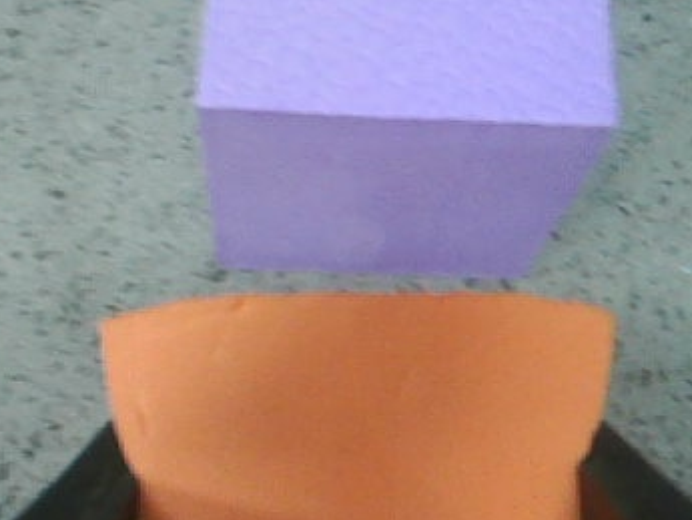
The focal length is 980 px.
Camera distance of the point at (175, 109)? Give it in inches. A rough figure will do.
The point at (175, 109) sits about 8 in away.
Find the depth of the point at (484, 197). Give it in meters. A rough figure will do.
The camera is 0.16 m from the point at (484, 197).
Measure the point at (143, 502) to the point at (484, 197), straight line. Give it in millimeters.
Roughly 82 mm.
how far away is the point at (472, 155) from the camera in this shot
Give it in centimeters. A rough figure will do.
15 cm or so.
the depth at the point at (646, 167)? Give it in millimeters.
The depth is 206 mm.
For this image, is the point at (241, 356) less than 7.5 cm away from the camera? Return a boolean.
false
